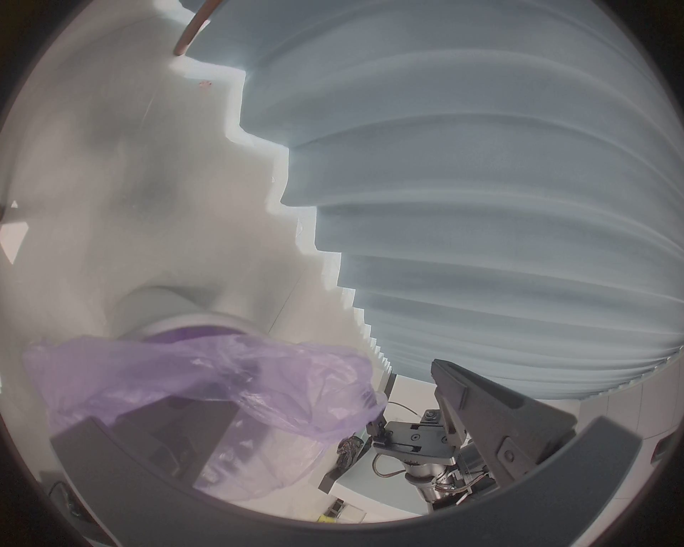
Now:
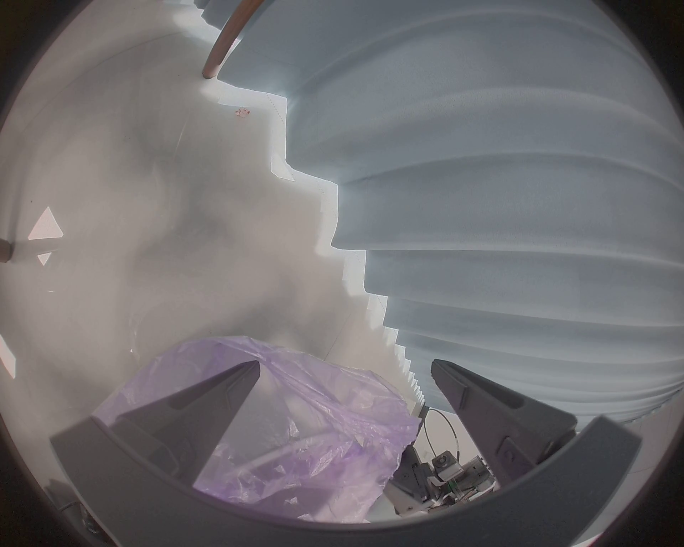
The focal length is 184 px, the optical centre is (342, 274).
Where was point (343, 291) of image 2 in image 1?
[296, 248]
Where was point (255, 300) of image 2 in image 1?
[210, 249]
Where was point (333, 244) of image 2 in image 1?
[283, 201]
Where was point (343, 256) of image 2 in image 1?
[295, 215]
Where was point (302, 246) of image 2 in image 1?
[254, 203]
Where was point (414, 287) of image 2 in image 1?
[359, 242]
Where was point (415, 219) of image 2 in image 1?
[351, 173]
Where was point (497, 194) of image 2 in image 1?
[423, 150]
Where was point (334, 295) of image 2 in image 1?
[287, 251]
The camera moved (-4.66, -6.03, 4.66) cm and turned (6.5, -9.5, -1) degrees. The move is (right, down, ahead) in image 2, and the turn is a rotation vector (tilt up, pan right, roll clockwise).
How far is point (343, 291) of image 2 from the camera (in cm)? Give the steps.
Same point in image 1: (296, 248)
Lens distortion: small
Without the rotation = (296, 248) rotated by (-6.5, 9.5, 1) degrees = (328, 269)
Shift in y = 269 - 291 = -22 px
Pixels from centre = 269 - 274 = -5 px
Depth = (focal length * move down - pixels from centre * move ahead) / shift = (184 * (-6.03) - (-5) * 4.66) / (-22) = (-1109.52 - (-23.3)) / (-22) = -1086.22 / (-22) = 49.4 cm
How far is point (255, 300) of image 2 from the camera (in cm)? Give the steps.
Same point in image 1: (210, 249)
Lens distortion: too large to triangulate
Depth by eye ≈ 30.6 cm
